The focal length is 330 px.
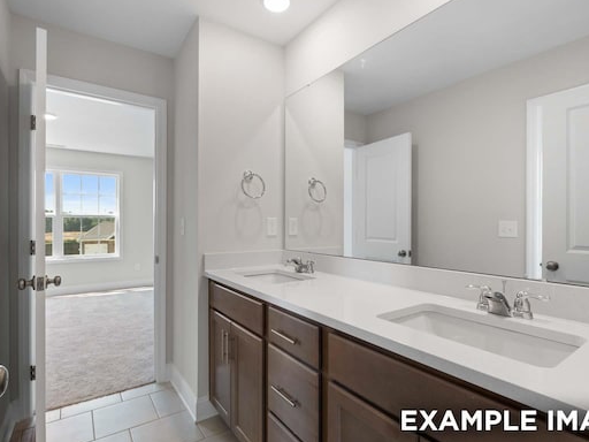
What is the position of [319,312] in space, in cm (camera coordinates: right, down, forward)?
(9, 32, 117)

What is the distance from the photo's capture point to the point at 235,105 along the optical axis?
2172 millimetres

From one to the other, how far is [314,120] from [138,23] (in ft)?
4.30

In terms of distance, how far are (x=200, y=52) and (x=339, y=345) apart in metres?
1.89

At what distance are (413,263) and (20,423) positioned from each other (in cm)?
250

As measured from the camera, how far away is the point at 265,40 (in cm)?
231

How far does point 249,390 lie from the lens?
1.61m

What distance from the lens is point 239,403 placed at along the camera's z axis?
1701 mm

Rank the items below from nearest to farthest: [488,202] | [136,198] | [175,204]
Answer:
[488,202], [175,204], [136,198]

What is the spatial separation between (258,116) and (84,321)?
3455 mm

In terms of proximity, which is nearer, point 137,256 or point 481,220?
point 481,220

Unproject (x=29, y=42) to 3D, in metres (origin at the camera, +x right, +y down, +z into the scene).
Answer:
(-1.69, -1.14, 2.11)

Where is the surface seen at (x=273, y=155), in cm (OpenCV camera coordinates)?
(-15, -46, 234)

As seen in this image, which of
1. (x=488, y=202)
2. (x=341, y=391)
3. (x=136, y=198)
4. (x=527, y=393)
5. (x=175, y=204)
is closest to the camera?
(x=527, y=393)

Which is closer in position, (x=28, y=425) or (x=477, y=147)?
(x=477, y=147)

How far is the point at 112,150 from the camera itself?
5.72 metres

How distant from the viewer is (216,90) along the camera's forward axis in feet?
6.89

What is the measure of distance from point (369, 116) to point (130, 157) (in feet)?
18.5

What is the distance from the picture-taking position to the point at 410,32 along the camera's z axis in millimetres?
1542

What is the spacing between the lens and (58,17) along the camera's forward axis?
6.90ft

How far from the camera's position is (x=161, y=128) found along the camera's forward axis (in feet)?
8.37

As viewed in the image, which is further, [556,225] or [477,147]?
[477,147]

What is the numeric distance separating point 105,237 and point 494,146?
21.1 ft
